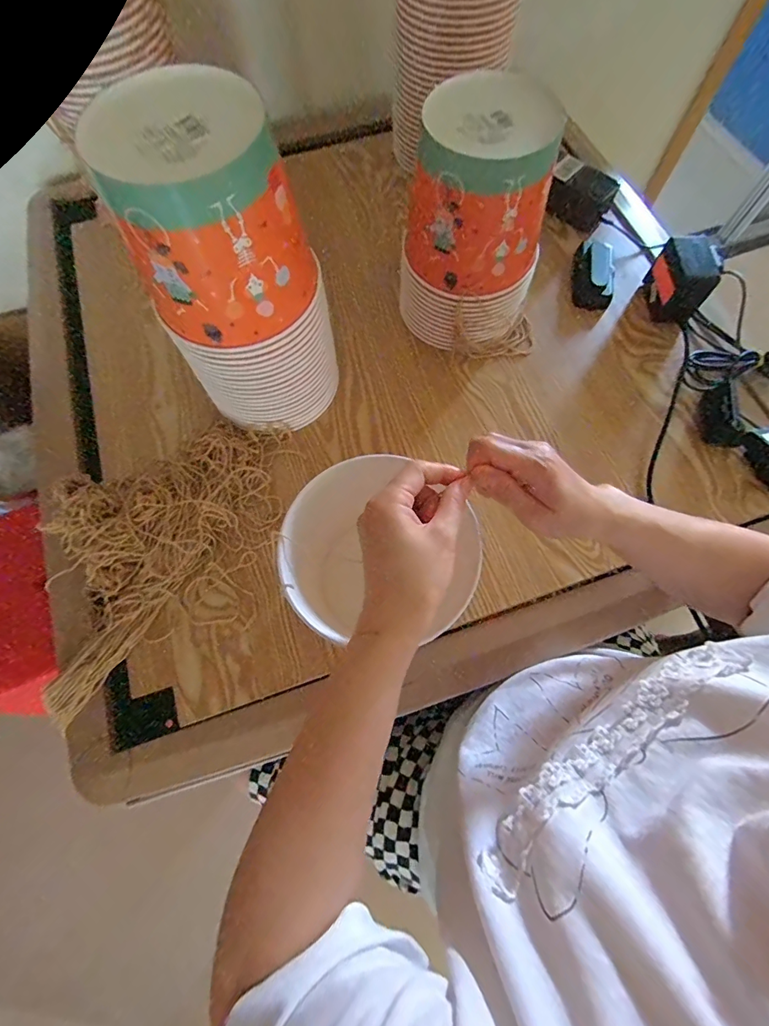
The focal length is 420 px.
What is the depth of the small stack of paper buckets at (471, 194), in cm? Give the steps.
Edges: (504, 71), (448, 351)
Physical size ~ 32.8 cm
Size in the image = sqrt((504 - 448)**2 + (351 - 71)**2) = 286 px
Distance = focal length * physical size / size in the image = 420 * 32.8 / 286 = 48.2 cm
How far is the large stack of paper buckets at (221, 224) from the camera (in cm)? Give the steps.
Edges: (144, 72), (307, 426)
Physical size ~ 38.0 cm
Size in the image = sqrt((307 - 144)**2 + (426 - 72)**2) = 390 px
Distance = focal length * physical size / size in the image = 420 * 38.0 / 390 = 40.9 cm
